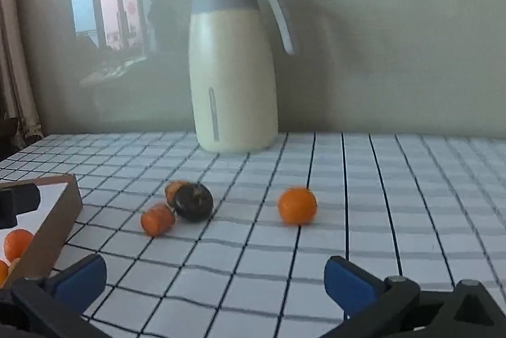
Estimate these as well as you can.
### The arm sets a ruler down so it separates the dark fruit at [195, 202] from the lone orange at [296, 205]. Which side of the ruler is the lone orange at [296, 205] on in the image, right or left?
Right

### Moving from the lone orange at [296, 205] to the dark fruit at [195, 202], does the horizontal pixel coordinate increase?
No

